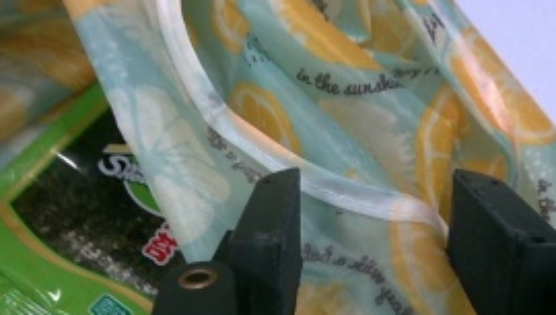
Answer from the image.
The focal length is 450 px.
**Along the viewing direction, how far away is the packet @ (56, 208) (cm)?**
It's about 17.2 cm away.

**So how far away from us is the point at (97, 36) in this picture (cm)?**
The point at (97, 36) sits about 9.9 cm away.

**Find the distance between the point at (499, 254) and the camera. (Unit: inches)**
2.7 in or so.

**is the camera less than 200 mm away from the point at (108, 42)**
Yep

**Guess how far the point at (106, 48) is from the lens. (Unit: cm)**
Close to 9.8 cm.

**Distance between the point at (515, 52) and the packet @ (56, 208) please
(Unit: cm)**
Close to 21.7 cm.

